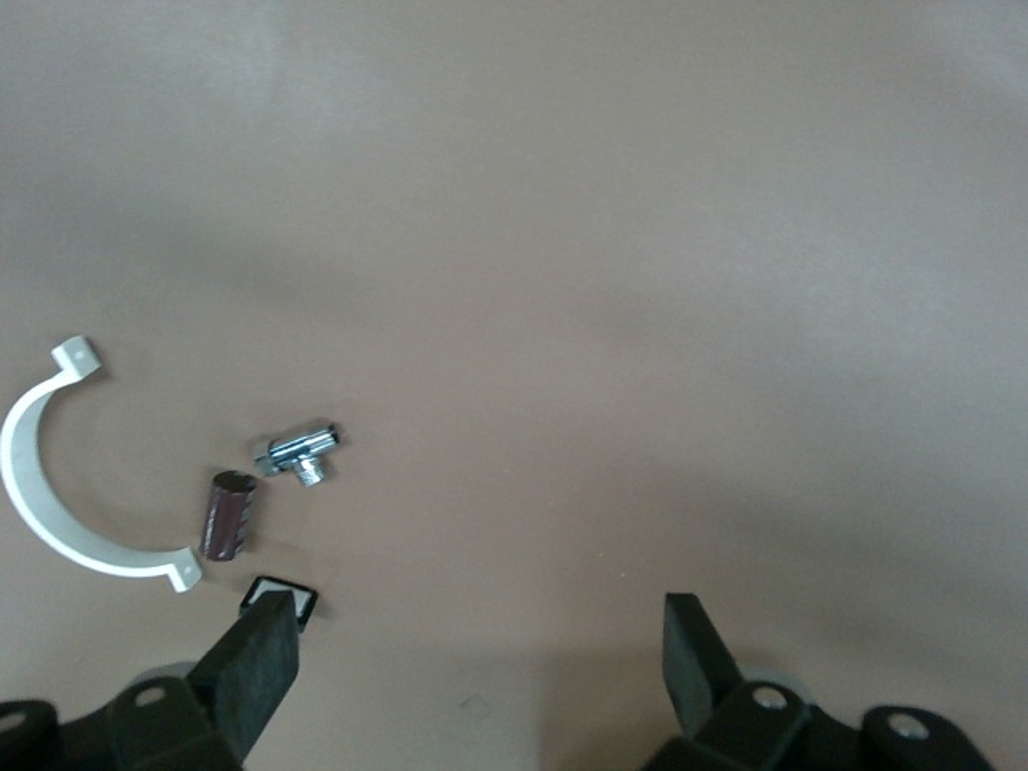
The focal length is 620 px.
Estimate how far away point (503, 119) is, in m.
0.390
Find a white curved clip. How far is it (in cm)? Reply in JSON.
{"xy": [34, 498], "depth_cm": 45.2}
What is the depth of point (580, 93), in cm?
38.6
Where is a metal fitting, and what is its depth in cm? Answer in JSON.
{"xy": [294, 453], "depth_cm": 43.7}
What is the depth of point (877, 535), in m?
0.483
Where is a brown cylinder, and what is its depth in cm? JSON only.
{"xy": [233, 489], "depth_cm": 44.3}
